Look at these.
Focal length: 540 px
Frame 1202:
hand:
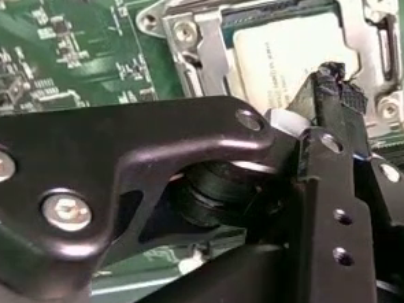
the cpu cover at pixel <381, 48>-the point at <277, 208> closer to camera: point at <277, 208>
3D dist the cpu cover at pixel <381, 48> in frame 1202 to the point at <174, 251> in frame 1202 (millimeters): 134
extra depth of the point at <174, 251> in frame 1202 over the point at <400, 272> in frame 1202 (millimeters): 165
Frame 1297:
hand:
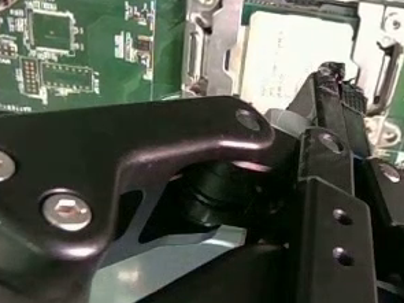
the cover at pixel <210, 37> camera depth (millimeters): 201
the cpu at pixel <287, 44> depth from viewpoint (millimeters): 197
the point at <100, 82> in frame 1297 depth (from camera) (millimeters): 225
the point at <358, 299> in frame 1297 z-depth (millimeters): 75
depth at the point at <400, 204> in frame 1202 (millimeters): 110
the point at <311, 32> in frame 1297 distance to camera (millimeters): 194
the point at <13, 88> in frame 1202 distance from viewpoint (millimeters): 213
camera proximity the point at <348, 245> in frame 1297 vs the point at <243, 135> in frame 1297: point at <348, 245> in frame 1297
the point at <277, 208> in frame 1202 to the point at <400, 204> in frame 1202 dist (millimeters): 27
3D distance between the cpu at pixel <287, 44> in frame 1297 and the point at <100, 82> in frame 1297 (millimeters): 77
